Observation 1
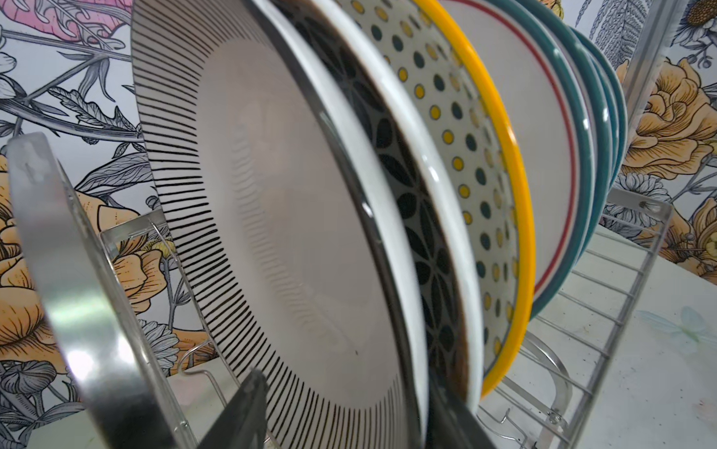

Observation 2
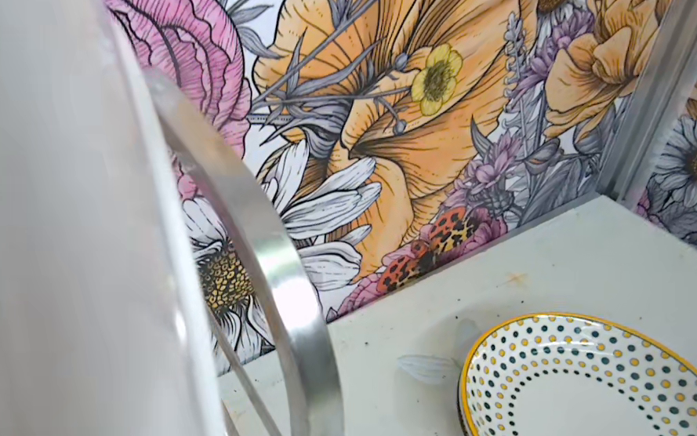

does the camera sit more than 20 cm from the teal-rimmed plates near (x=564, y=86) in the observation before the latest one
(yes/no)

no

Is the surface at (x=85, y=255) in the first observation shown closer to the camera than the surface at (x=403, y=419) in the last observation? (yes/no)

yes

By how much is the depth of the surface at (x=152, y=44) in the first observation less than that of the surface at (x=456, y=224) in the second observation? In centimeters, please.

57.2

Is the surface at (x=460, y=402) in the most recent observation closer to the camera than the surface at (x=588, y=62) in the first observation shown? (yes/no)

no

